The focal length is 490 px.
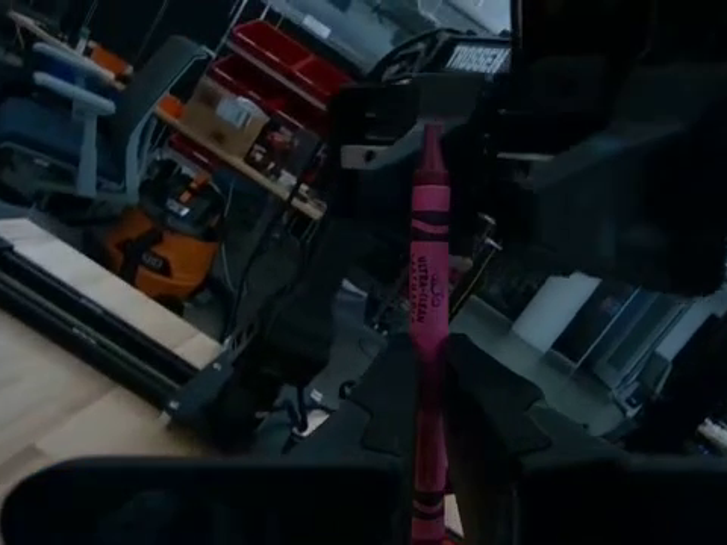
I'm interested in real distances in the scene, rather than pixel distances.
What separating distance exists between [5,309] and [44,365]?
0.287 ft

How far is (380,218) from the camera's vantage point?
11.4 cm

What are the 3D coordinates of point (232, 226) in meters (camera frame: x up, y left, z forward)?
(0.248, 0.701, 2.687)

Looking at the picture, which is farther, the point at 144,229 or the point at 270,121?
the point at 270,121

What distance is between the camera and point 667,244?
12.5cm

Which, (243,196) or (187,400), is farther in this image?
(243,196)

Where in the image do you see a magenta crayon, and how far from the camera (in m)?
(424, 288), 0.100 m

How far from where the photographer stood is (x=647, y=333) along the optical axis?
3.82m

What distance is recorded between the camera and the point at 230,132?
2.50 m

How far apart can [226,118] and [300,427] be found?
2.19 meters

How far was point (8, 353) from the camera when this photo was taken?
46.9 cm

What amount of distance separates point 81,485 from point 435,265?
0.247 feet

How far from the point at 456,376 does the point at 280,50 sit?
3.35 m

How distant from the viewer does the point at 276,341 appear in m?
0.47

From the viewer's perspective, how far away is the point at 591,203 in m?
0.10

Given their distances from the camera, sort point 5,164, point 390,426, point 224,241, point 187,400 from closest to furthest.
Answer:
point 390,426
point 187,400
point 5,164
point 224,241

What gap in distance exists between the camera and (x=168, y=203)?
7.550 feet

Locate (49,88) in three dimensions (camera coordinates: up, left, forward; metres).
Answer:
(0.715, 1.218, 1.969)
